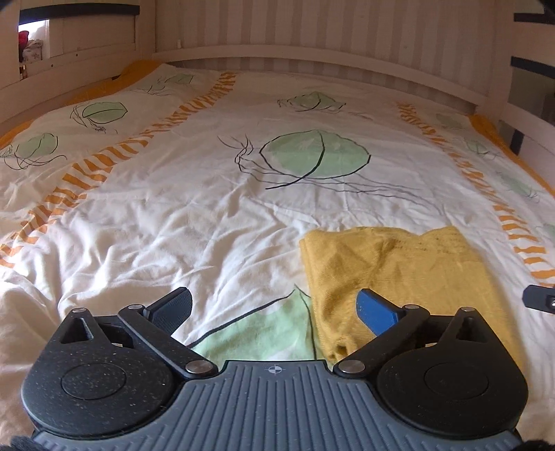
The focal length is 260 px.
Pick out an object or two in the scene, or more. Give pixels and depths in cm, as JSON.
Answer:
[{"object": "mustard yellow knitted garment", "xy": [399, 274], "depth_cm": 23.0}, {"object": "bed cover", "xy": [173, 215], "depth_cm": 33.3}]

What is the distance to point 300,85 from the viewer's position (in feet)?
3.481

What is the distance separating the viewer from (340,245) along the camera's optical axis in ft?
0.861

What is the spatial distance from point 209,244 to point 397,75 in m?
1.272

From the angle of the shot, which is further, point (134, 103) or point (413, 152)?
point (134, 103)

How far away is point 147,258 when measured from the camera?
26.3cm

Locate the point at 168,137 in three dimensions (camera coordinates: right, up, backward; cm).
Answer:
(-25.6, 22.7, -55.9)

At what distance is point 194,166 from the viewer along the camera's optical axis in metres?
0.458

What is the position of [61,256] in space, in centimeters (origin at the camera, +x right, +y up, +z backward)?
(-27.2, -3.1, -24.6)

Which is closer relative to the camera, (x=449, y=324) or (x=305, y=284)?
(x=449, y=324)

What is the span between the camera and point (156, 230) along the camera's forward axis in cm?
30.9

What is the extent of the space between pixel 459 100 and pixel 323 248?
56.23 inches

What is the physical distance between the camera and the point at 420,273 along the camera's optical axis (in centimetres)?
22.8

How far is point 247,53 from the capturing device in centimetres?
106.6

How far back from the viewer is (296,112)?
0.804 m

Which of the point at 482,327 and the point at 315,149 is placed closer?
the point at 482,327

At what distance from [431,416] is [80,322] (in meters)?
0.114

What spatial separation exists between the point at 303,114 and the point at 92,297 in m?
0.792
